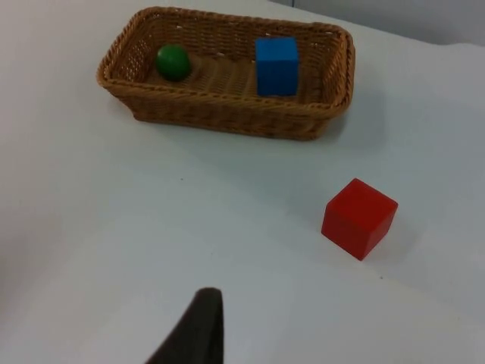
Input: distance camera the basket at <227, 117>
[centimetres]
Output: 53.6 centimetres
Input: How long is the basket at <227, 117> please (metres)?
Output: 0.295 metres
